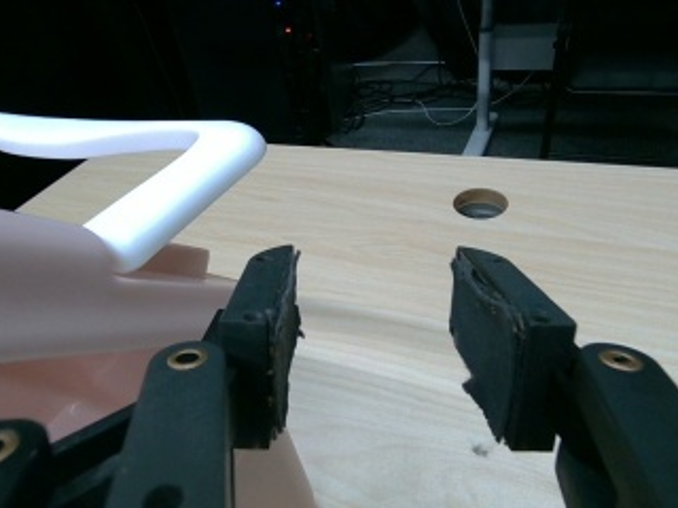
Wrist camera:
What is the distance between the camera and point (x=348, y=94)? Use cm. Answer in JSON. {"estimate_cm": 197.4}
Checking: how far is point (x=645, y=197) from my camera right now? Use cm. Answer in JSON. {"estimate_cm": 40.3}
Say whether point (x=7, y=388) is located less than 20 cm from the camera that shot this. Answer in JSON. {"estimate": false}
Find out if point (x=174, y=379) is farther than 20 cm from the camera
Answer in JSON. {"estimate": false}
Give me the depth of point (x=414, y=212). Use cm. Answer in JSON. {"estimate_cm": 44.0}
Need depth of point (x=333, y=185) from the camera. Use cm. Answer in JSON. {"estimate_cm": 49.9}
